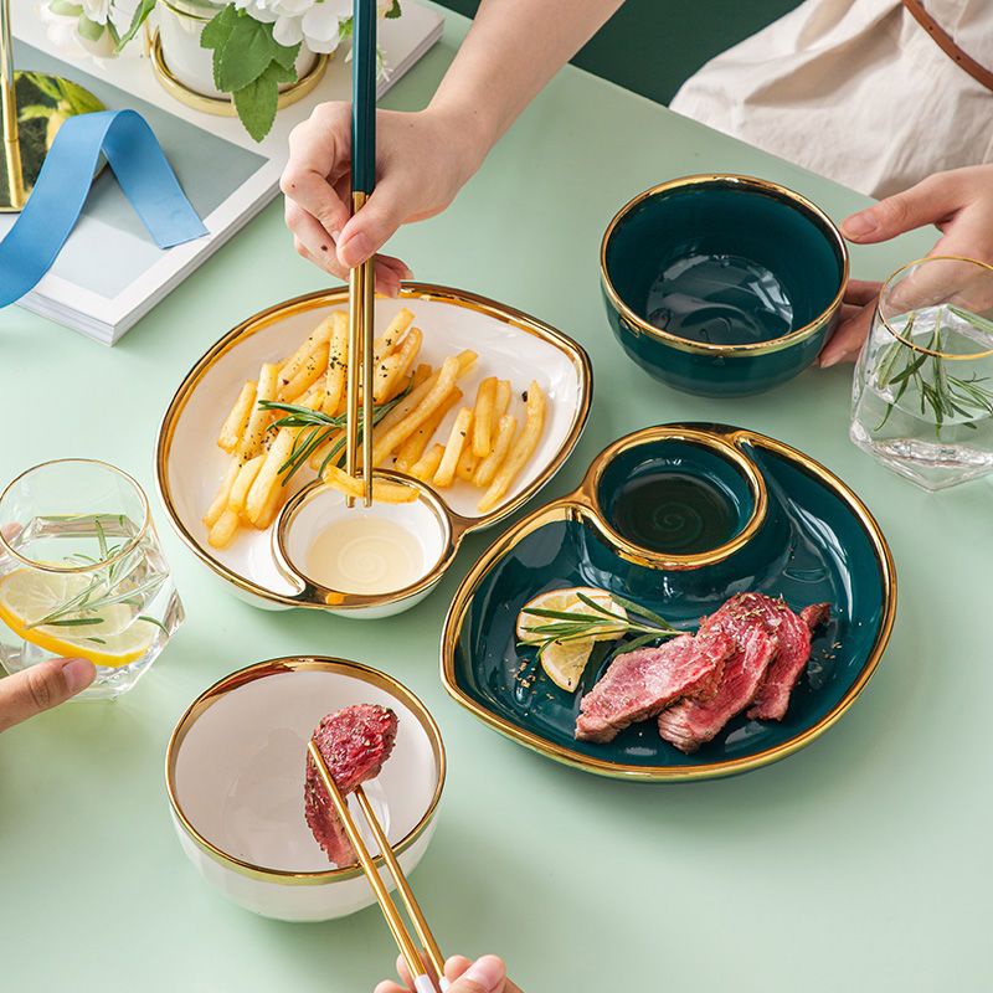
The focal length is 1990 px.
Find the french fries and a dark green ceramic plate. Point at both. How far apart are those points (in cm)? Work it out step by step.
French fries: pixel (395, 435), depth ≈ 92.0 cm
Dark green ceramic plate: pixel (770, 562), depth ≈ 90.4 cm
Gap in the image plane ≈ 18.1 cm
Depth gap = 92.0 − 90.4 = 1.6 cm
Total distance = √(gap in the image plane² + depth gap²) = √(18.1² + 1.6²) = 18.2 cm
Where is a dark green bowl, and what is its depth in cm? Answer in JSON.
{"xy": [721, 282], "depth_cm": 100.2}
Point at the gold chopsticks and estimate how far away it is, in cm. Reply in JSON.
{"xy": [360, 369], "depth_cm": 87.9}
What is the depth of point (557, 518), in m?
0.90
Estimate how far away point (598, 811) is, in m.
0.83
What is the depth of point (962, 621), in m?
0.90
